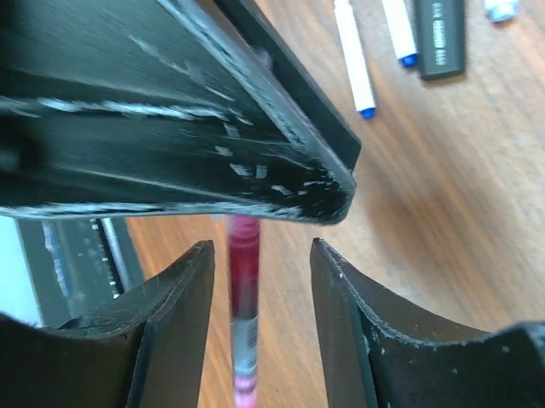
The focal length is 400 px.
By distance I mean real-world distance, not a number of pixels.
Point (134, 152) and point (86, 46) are 22mm apart.
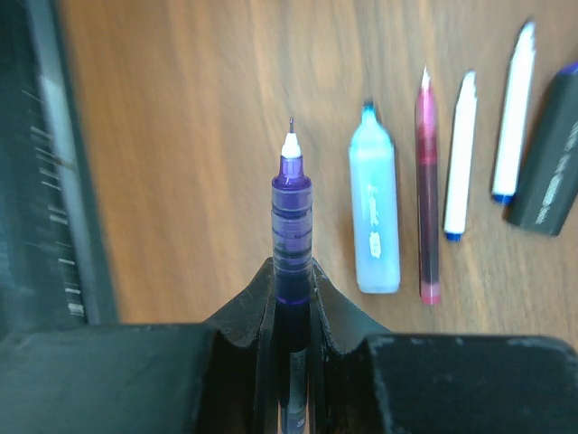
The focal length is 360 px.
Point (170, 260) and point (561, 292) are 229mm apart.
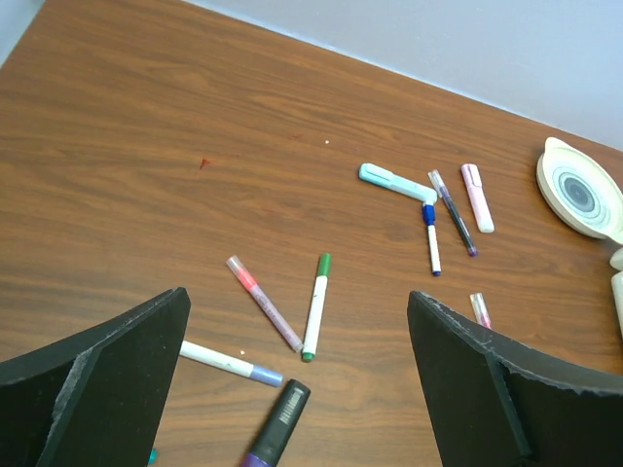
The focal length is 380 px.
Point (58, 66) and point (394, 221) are 454mm apart.
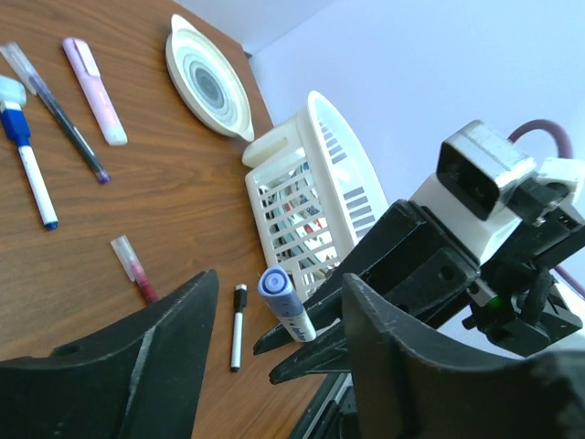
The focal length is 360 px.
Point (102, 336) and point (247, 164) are 539mm apart.
